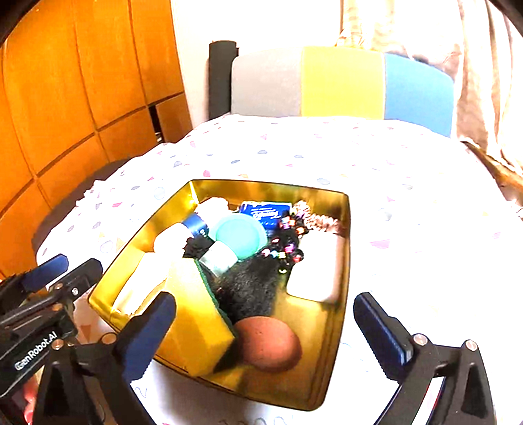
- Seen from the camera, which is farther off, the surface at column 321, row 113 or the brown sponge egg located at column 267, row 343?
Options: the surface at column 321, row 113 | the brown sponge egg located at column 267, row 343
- the surface at column 321, row 113
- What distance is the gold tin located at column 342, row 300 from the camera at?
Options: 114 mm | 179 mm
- 179 mm
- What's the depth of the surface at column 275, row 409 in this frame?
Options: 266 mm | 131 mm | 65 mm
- 131 mm
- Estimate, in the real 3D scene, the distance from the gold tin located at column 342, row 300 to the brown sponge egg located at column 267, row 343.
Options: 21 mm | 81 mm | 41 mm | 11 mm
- 81 mm
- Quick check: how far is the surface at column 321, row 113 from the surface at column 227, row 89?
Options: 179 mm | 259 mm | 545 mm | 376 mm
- 545 mm
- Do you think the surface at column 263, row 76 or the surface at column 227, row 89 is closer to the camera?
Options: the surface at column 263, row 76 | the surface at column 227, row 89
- the surface at column 263, row 76
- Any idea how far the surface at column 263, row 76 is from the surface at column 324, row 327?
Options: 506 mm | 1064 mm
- 1064 mm
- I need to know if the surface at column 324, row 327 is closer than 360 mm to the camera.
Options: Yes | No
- Yes
